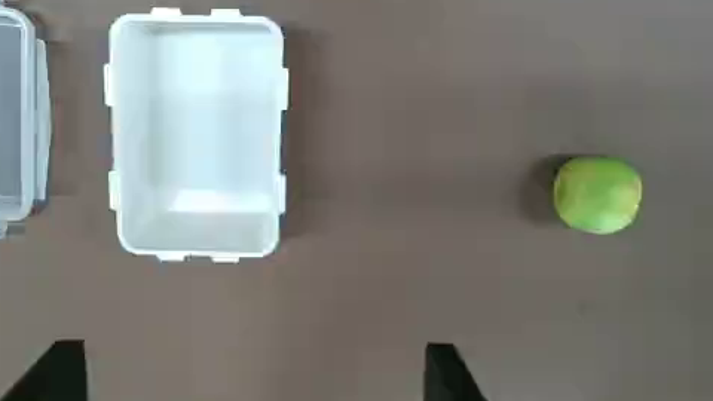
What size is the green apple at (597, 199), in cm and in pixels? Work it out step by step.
Physical size: about 7.9 cm
Edge pixels: (597, 156), (597, 233)
Apparent size = 233 - 156 = 77 px
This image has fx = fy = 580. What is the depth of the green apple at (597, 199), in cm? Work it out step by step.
Depth = focal length * physical size / apparent size = 580 * 7.9 / 77 = 59.5 cm
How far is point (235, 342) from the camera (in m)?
0.68
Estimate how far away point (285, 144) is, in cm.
62.4
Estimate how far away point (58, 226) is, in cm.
64.3
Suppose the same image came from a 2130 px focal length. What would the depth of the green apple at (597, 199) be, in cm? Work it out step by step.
Depth = focal length * physical size / apparent size = 2130 * 7.9 / 77 = 218.5 cm
